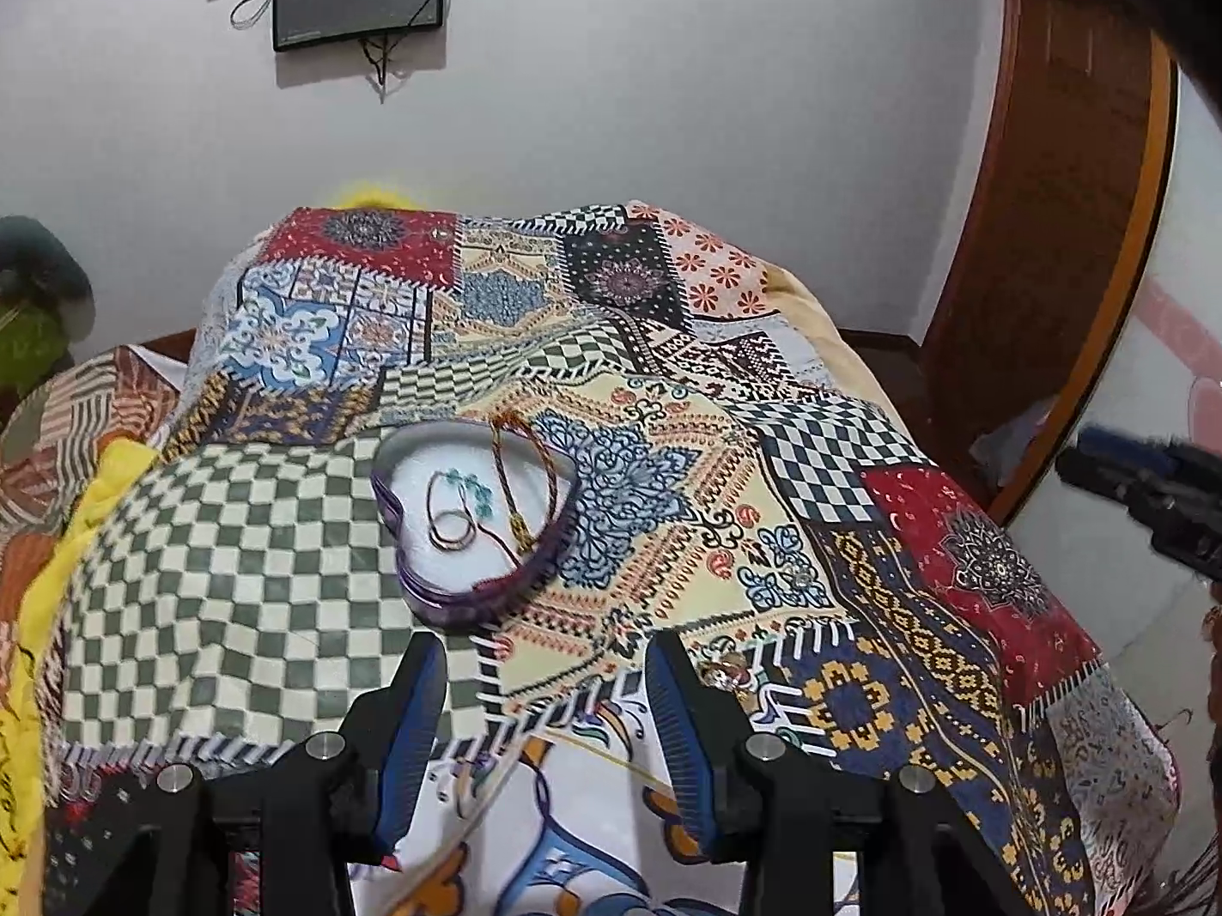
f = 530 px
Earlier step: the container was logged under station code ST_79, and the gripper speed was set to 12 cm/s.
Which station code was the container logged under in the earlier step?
The container was logged under station code ST_79.

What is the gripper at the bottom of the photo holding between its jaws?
Nothing, the jaws are empty

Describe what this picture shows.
An open gripper is over a bed with a colourful patchwork cover, on which sits a heart-shaped container with some cords or jewellery in it, with a pale wall and a brown door behind.

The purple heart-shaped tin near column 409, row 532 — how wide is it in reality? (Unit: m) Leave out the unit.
0.089

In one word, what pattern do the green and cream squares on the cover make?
Checkered

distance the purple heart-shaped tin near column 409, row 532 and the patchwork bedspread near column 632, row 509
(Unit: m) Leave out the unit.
0.113

